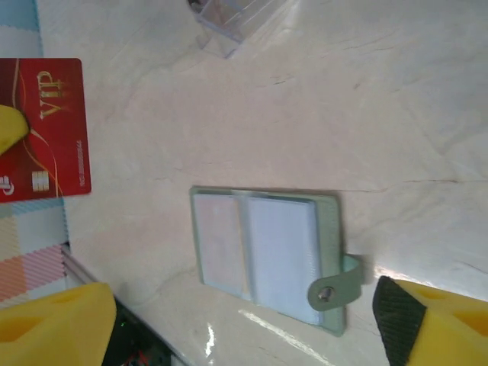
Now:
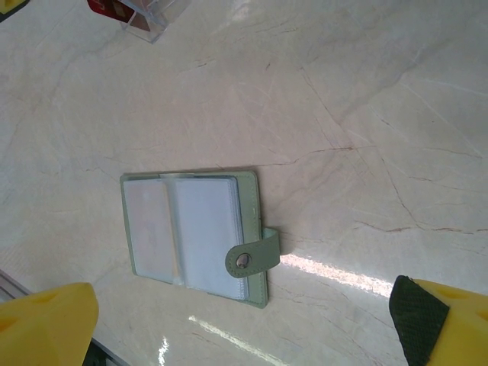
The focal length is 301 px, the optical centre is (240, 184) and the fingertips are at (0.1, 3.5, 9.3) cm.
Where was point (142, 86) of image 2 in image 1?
[214, 101]
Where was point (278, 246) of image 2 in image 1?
[361, 279]
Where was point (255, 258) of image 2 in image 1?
[337, 291]
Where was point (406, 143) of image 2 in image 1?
out of view
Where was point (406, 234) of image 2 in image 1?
out of view
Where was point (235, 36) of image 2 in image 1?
[319, 54]
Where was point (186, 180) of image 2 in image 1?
[260, 199]
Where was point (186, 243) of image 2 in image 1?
[258, 263]
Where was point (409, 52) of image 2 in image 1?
out of view
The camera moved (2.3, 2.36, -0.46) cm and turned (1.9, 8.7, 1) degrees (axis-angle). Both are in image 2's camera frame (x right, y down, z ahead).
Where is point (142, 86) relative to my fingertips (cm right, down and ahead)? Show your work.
In image 1: (214, 101)
Lens distortion: small
With the camera's turn undone = (214, 101) rotated by (-1.9, -8.7, -1) degrees = (166, 111)
Parallax in y = 111 − 86 = 25 px
Pixels from centre = 111 − 184 = -73 px
Depth = (focal length × move down − pixels from centre × move ahead) ÷ parallax = (301 × 2.36 − (-73) × (-0.46)) ÷ 25 = (710.36 − 33.58) ÷ 25 = 676.78 ÷ 25 = 27.1 cm
Right of the camera = (x − centre x) × depth ÷ focal length = (142 − 240) × 27.1 ÷ 301 = -8.8 cm
Down from the camera = (y − centre y) × depth ÷ focal length = (86 − 184) × 27.1 ÷ 301 = -8.8 cm
From the fingertips = (right, down, depth) − fingertips = (-8.8, -8.8, 27.1) − (0.1, 3.5, 9.3) = (-8.9, -12.3, 17.8) cm
Between the fingers? no
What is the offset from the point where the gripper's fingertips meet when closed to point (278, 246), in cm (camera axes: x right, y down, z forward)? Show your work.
In image 1: (361, 279)
Lens distortion: small
With the camera's turn undone = (361, 279) rotated by (-1.9, -8.7, -1) degrees = (313, 284)
Parallax in y = 284 − 246 = 38 px
Pixels from centre = 284 − 184 = 100 px
Depth = (focal length × move down − pixels from centre × move ahead) ÷ parallax = (301 × 2.36 − 100 × (-0.46)) ÷ 38 = (710.36 − (-46)) ÷ 38 = 756.36 ÷ 38 = 19.9 cm
Right of the camera = (x − centre x) × depth ÷ focal length = (278 − 240) × 19.9 ÷ 301 = 2.5 cm
Down from the camera = (y − centre y) × depth ÷ focal length = (246 − 184) × 19.9 ÷ 301 = 4.1 cm
From the fingertips = (right, down, depth) − fingertips = (2.5, 4.1, 19.9) − (0.1, 3.5, 9.3) = (2.4, 0.6, 10.6) cm
Between the fingers? no
